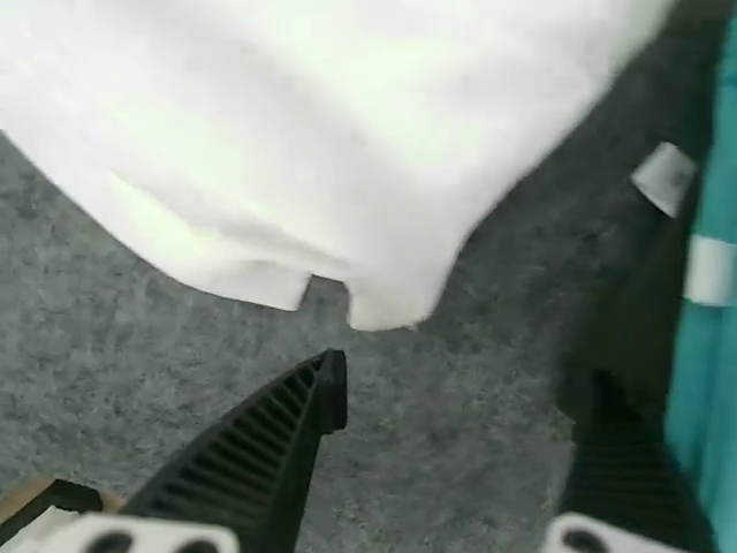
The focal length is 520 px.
For a two-finger grasp, how wide is the small white tag (centimeters)?
Approx. 1.5 cm.

Can you measure the small white tag at (x=665, y=177) to the teal shirt at (x=720, y=230) (centimeters)?
Approx. 3.3 cm.

The small white tag — depth (centimeters)?
Approx. 14.4 cm.

Tell me the distance between the camera and the teal shirt. Use centimeters.
Approx. 11.7 cm.

